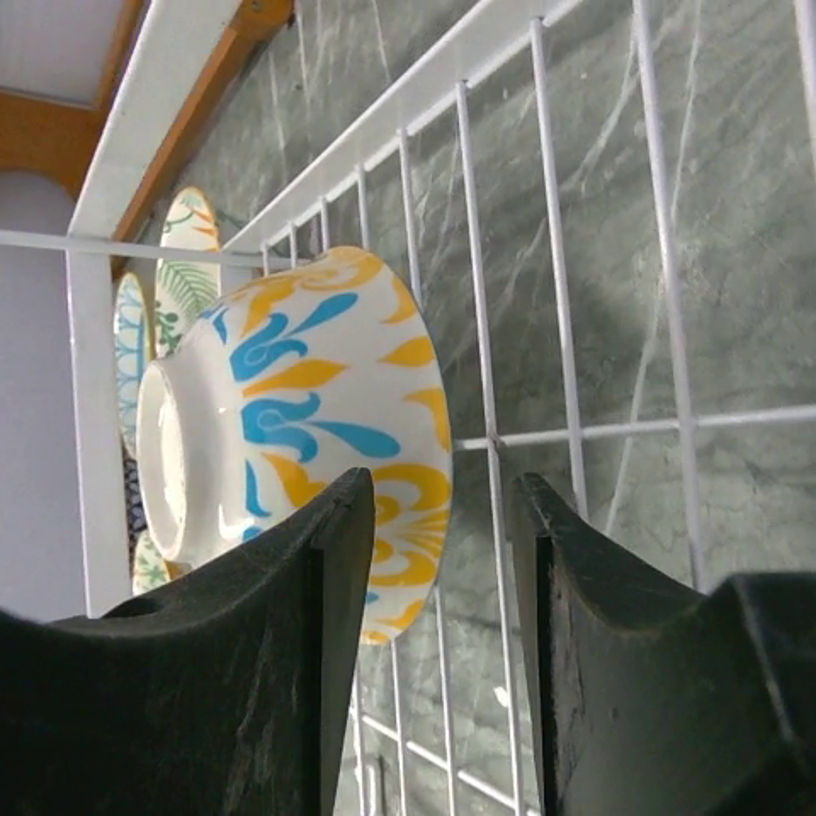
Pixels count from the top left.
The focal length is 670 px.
remaining gripper advance to the leaf-patterned bowl seen at column 303, row 381? Use cm. Round it. 3 centimetres.
gripper to the leaf-patterned bowl seen at column 303, row 381: go left or go right? Left.
